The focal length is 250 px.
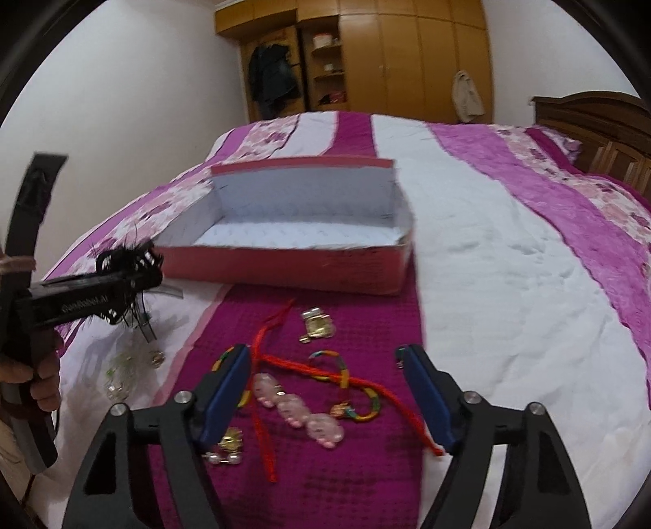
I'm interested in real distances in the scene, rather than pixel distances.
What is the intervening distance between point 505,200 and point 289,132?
1008 mm

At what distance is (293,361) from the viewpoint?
0.166 metres

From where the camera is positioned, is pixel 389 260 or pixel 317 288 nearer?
pixel 389 260

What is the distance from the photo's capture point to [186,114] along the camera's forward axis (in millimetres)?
1667

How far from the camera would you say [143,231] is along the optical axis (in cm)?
37.8

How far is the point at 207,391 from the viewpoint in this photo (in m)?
0.073

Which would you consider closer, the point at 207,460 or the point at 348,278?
the point at 207,460

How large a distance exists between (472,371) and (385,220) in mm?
233

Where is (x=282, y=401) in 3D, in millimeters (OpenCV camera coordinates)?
(-26, 70, 135)

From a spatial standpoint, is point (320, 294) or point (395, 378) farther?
point (320, 294)

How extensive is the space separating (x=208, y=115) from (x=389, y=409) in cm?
289.0

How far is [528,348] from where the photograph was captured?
142 millimetres

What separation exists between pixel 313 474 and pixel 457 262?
0.750 feet

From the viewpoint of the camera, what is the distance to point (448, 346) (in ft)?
0.526

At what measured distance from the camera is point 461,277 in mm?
215

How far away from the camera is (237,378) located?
89mm

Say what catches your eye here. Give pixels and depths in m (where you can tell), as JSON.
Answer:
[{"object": "red cord", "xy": [284, 359]}, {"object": "wooden headboard", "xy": [589, 121]}, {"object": "multicolour bracelet", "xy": [358, 390]}, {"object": "pink bead bracelet", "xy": [296, 411]}, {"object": "wardrobe", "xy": [407, 53]}, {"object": "hairpiece", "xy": [121, 256], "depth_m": 0.149}]

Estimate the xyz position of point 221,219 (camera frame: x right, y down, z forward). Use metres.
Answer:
(-0.167, -0.101, 0.369)
